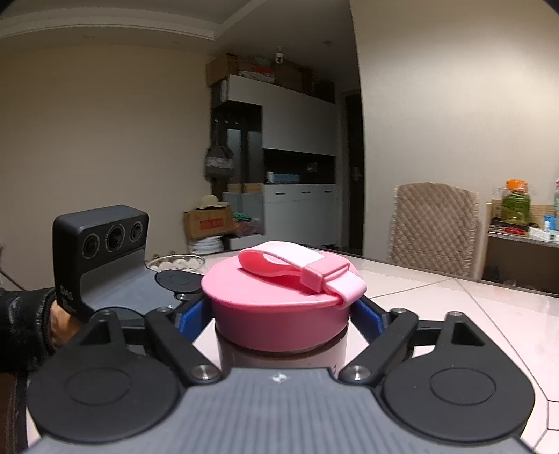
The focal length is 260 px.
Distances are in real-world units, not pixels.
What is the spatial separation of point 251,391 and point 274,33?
2590 mm

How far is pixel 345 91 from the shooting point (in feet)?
9.54

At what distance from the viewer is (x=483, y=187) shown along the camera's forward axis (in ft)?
3.06

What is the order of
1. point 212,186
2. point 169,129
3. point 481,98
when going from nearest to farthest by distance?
point 481,98 → point 169,129 → point 212,186

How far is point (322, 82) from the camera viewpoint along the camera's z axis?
2893 mm

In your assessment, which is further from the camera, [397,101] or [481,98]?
[397,101]

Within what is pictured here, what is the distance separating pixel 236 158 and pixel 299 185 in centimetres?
73.1

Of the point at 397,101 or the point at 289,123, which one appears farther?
the point at 289,123

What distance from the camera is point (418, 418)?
0.109 ft

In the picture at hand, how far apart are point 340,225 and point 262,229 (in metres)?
1.22

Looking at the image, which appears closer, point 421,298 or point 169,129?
point 421,298

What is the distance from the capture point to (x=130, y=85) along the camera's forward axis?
5.783 ft

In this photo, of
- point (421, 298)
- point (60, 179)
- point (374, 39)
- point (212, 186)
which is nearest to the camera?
point (421, 298)

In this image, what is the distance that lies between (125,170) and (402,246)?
7.055 feet

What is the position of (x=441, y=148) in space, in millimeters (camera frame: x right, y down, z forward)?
(799, -434, 1068)

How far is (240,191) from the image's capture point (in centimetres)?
271.3

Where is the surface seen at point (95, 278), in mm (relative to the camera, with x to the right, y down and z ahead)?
(-126, 29, 143)

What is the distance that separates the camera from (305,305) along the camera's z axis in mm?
104

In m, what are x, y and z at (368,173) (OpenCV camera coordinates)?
(0.505, -0.360, 1.422)

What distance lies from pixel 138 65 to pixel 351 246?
10.508 feet

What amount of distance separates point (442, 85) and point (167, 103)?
86.73 inches

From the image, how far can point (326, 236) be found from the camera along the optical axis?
314.4 centimetres

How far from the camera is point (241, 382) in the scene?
5.2 cm
